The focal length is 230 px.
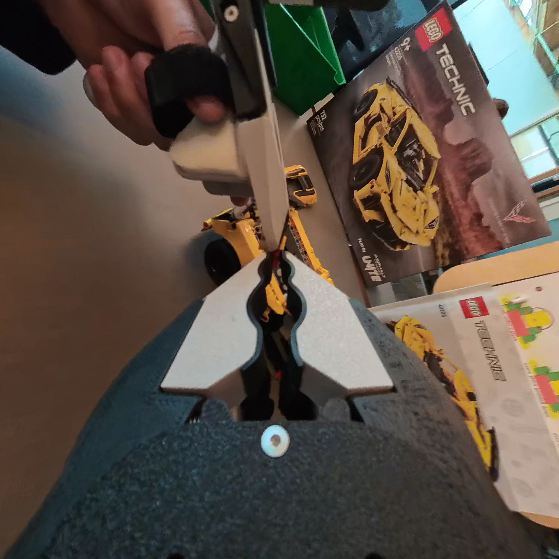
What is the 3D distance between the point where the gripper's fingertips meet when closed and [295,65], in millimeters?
423

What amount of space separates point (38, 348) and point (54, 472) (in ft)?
0.224

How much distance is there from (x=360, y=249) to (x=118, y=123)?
425 mm

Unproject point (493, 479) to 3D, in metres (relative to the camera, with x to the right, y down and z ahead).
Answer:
(0.268, 0.250, 0.294)

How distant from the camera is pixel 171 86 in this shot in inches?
4.28

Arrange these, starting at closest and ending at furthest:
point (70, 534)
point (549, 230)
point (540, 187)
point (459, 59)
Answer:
point (70, 534)
point (549, 230)
point (459, 59)
point (540, 187)

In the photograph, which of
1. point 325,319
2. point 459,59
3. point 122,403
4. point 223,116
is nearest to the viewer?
point 122,403

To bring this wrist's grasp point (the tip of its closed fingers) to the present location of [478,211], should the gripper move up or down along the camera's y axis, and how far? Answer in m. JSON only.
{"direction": "up", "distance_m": 0.089}

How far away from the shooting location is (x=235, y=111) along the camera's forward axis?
119mm

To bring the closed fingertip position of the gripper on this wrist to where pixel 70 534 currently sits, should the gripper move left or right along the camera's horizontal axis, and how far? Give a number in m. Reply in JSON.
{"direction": "left", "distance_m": 0.033}

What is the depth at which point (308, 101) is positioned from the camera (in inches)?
18.39

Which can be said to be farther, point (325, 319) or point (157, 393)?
point (325, 319)

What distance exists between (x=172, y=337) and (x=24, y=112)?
0.726ft

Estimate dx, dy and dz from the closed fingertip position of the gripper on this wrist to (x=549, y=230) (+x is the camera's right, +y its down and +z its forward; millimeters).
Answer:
(369, -52, 167)

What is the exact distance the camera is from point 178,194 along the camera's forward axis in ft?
0.779

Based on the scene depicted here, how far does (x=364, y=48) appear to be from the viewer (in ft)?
2.413

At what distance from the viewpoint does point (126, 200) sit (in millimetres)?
200

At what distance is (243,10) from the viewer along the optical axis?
0.096 meters

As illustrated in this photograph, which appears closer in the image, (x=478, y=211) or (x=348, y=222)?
(x=478, y=211)

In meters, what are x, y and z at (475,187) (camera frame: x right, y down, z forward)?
(0.299, -0.140, 0.358)

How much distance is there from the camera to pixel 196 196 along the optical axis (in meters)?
0.253

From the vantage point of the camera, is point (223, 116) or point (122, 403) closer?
point (122, 403)

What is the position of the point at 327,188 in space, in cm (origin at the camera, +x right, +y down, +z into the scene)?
(10.3, -19.3, 49.6)

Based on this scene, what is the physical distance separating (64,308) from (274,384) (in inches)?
7.52

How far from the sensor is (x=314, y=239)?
0.397 m

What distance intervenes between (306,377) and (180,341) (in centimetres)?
4.2

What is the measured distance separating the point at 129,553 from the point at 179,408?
25 mm
